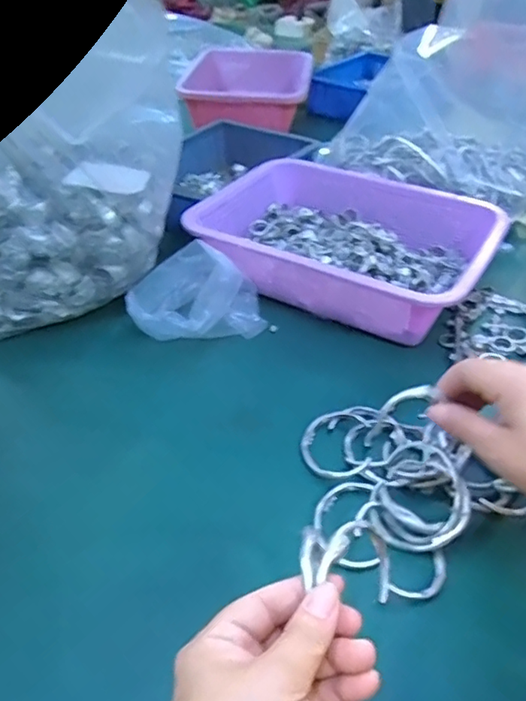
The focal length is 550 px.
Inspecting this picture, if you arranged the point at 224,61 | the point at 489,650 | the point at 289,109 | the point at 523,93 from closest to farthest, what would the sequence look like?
the point at 489,650
the point at 289,109
the point at 523,93
the point at 224,61

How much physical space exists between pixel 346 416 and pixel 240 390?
0.100m

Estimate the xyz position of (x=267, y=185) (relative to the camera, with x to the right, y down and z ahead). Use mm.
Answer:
(5, -211, 704)

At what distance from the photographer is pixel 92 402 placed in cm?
48.3

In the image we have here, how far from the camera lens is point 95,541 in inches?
15.40

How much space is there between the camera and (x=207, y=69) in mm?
1152

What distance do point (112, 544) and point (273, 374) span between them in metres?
0.214

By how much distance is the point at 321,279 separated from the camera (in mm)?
531

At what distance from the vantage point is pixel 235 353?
54.5 cm

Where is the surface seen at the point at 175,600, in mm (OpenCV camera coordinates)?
(-56, 161, 356)

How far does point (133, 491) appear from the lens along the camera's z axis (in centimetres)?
41.8

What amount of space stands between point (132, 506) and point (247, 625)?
7.03 inches

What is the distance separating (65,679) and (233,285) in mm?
340

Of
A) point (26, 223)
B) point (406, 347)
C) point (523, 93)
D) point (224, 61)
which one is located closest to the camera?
point (26, 223)

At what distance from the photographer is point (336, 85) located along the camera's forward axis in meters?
1.030

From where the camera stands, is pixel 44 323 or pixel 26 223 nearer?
pixel 26 223

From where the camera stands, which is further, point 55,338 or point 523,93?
point 523,93

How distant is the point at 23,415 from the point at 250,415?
19.6cm

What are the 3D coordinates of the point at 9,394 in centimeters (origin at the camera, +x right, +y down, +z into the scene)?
(-22.8, 4.0, 49.9)

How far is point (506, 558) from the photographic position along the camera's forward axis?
0.380m

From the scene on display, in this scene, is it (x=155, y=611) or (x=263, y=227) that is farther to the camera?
(x=263, y=227)

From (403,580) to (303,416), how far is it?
16.5 cm

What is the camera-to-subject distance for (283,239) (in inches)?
25.66
